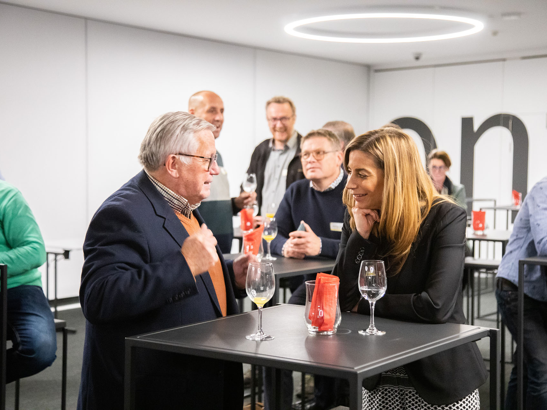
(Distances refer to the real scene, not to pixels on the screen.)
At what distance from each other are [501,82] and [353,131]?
4.98m

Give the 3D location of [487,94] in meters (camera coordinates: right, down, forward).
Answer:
(2.99, -1.55, 8.92)

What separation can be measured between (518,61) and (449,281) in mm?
7552

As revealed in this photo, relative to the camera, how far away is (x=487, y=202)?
8.97 metres

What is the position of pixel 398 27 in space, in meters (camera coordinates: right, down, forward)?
(1.42, -2.02, 7.27)

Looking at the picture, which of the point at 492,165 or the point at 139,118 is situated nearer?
the point at 139,118

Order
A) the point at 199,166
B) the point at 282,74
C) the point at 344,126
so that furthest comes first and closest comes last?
the point at 282,74 > the point at 344,126 > the point at 199,166

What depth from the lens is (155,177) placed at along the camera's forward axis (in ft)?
6.77

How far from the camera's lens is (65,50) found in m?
6.33

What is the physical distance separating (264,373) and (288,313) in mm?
1197

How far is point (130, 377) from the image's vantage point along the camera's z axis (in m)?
1.70

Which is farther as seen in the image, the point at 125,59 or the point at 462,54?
the point at 462,54

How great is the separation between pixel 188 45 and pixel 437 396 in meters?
6.32

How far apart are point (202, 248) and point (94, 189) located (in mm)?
5141

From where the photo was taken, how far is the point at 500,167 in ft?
28.7

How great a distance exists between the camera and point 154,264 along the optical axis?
1.82 m

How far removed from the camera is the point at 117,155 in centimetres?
685

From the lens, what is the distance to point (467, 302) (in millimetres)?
4593

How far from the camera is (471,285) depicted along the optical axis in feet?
16.5

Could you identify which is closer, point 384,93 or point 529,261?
point 529,261

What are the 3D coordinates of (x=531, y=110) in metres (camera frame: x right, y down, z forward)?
(3.42, -1.25, 8.46)

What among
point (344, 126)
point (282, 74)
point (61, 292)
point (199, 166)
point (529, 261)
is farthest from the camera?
point (282, 74)

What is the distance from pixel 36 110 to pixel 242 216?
129 inches
